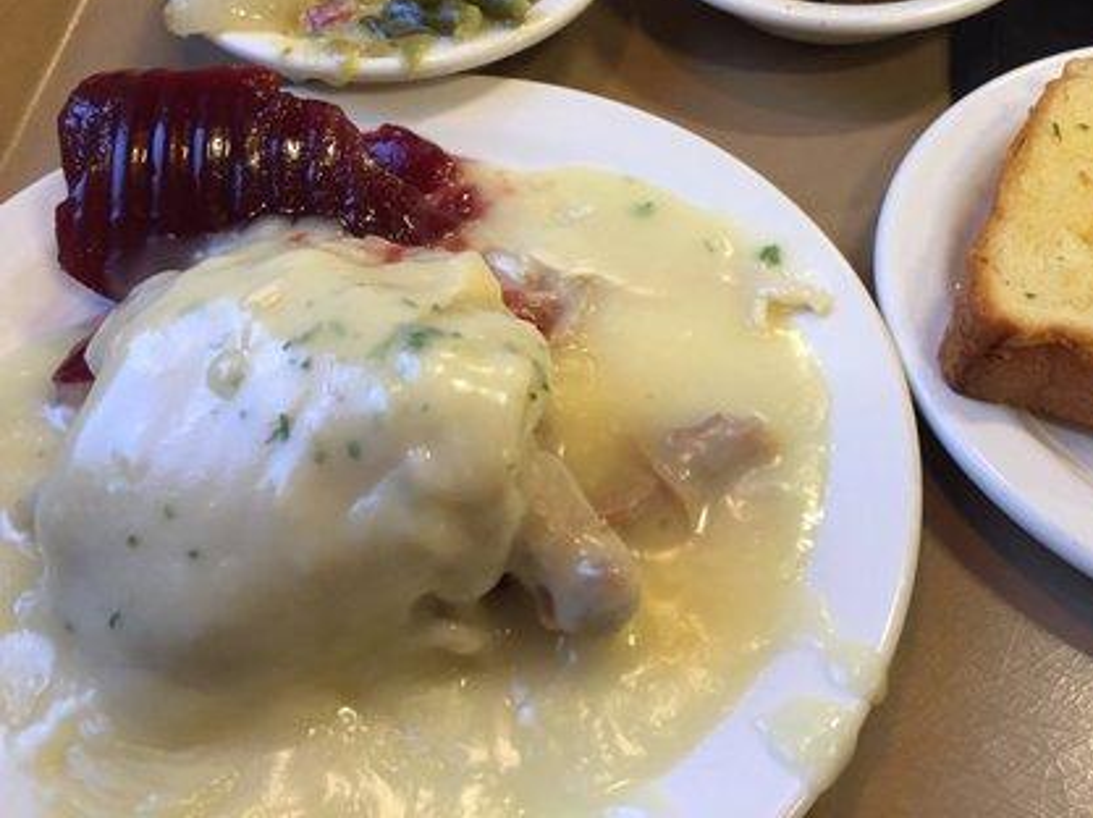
**Question:** What depth does the camera see the point at (386,467) at in cm?
**Answer:** Around 36.7 centimetres.

**Question:** What depth does the camera see the mashed potato topping at (292,460) at in cm?
**Answer:** Around 36.7 centimetres.

**Question:** What depth does the camera see the point at (942,56) at in cm?
**Answer:** Around 53.7 centimetres.

**Question:** What depth does the camera see the point at (1049,150) at in cm?
**Answer:** Around 46.8 centimetres.

**Question:** What depth does the camera see the point at (478,662) at in cm?
**Answer:** Around 38.7 centimetres.

**Question:** Find the real distance, not the image one, between the point at (386,467) and the mashed potato topping at (292,460). [cm]
**Answer:** 1.8 centimetres or so.

